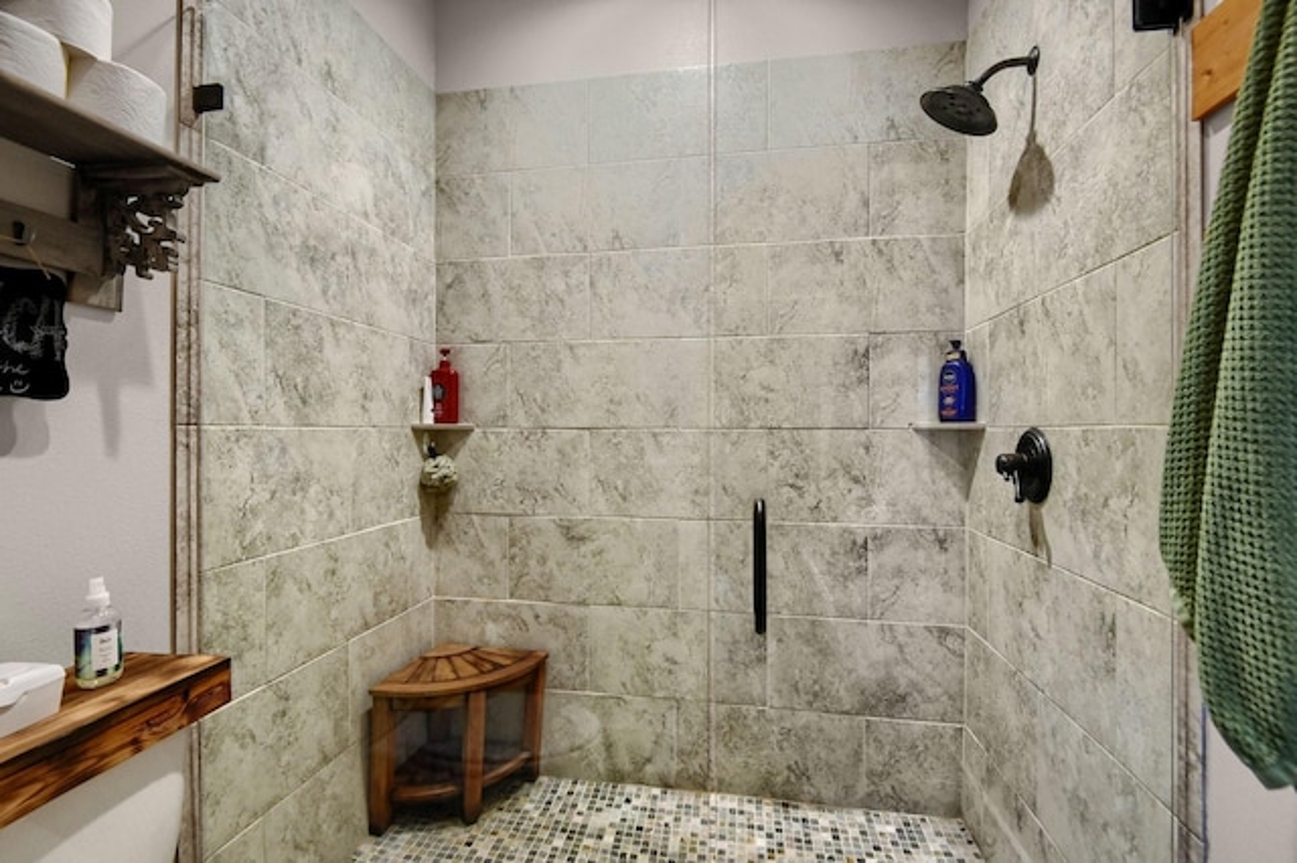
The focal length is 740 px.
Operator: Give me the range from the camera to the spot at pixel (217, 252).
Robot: 1468 mm
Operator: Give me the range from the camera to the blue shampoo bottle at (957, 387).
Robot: 1903 mm
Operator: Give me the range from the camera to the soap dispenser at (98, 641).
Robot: 1132 mm
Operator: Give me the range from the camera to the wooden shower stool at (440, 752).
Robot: 1971 mm
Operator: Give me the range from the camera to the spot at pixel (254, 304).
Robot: 1552 mm
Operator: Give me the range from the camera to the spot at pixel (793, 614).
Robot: 2025 mm
